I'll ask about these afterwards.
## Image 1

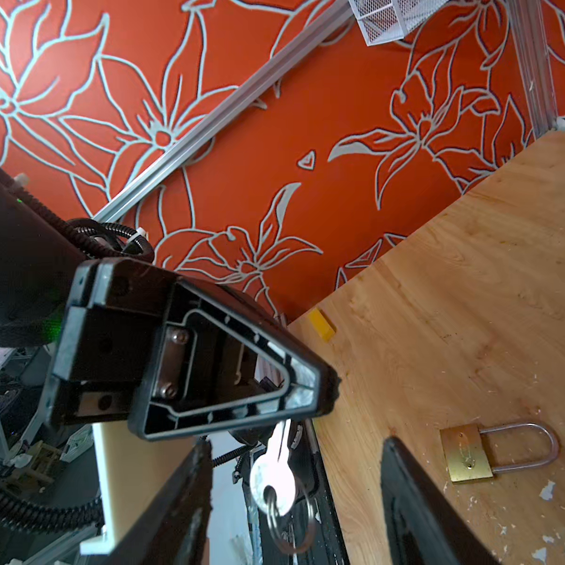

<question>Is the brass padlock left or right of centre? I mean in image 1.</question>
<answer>right</answer>
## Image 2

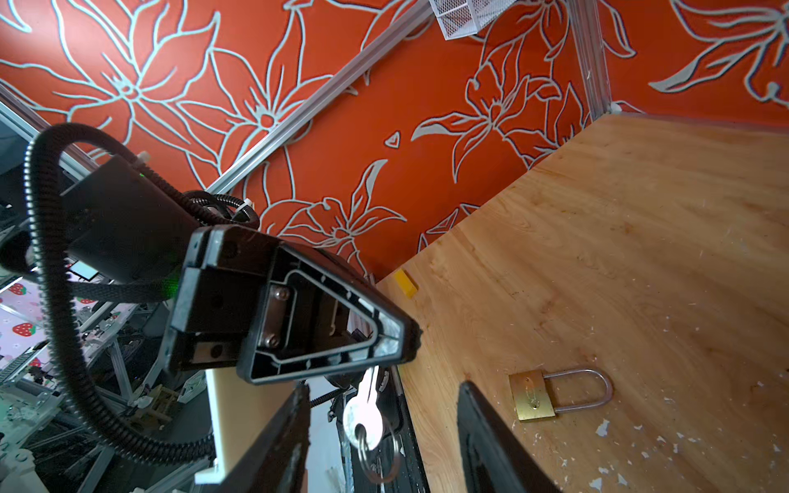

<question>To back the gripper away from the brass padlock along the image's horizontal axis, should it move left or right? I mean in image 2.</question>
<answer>left</answer>
